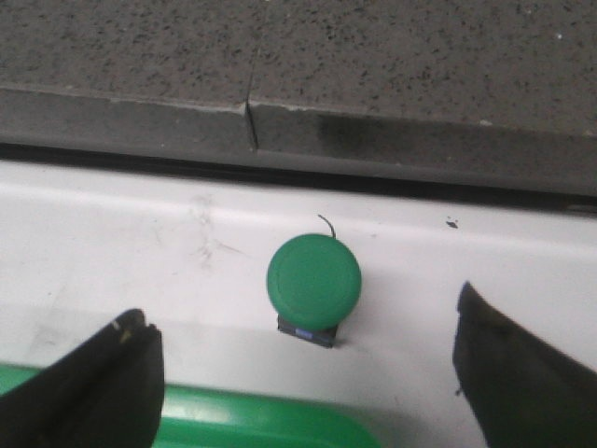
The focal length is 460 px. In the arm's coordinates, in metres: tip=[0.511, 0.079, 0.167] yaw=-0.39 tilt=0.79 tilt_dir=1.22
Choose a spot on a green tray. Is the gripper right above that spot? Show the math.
Green tray: at (200, 417)
Where the gripper would land: (319, 383)
Error right in the image ≈ -0.052 m
Error up in the image ≈ -0.015 m
Image right, in the arm's axes = (cos(yaw), sin(yaw)) = (cos(-0.39), sin(-0.39)) = (0.925, -0.380)
Image up, in the arm's axes = (-sin(yaw), cos(yaw)) = (0.380, 0.925)
Move = error right × image right + error up × image up = -0.052 × (0.925, -0.380) + (-0.015) × (0.380, 0.925) = (-0.054, 0.006) m
Target = tip + move = (0.511, 0.079) + (-0.054, 0.006) = (0.457, 0.085) m
Distance to move = √((-0.054)² + 0.006²) = 0.054 m
Lined up (within 0.02 m)? 0.054 ≥ 0.02, so no
